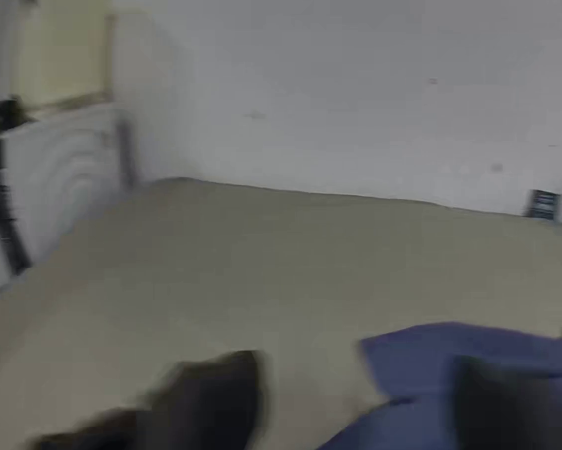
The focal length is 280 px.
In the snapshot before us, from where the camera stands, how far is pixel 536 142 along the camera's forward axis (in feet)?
2.46

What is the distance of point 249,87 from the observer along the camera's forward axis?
1000 mm

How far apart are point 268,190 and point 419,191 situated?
1.883ft

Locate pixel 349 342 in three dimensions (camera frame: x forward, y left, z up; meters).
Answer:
(0.379, -0.094, -0.172)

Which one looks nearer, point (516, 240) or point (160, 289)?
point (160, 289)

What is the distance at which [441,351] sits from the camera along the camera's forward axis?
337mm

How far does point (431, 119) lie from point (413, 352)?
84.6 cm

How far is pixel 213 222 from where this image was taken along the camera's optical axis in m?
0.76

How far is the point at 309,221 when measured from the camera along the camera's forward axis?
770mm

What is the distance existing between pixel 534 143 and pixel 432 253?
748 millimetres

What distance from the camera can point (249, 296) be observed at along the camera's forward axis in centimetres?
48.4

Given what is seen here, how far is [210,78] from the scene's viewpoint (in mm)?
1022

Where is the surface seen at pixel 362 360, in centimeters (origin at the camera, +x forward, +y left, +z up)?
(34.6, -10.5, -18.8)

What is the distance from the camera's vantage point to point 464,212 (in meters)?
0.85

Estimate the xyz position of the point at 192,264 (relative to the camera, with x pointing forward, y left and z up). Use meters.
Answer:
(0.576, 0.186, -0.079)

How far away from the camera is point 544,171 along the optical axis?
0.78 m

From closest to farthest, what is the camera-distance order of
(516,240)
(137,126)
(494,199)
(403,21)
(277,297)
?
(277,297)
(516,240)
(403,21)
(494,199)
(137,126)

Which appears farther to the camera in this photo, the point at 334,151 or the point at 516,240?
the point at 334,151

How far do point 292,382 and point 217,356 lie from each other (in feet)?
0.37

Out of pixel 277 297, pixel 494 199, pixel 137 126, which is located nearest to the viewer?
pixel 277 297

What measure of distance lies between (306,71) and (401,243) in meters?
0.69

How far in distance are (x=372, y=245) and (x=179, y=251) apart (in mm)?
448

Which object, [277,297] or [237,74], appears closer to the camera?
[277,297]
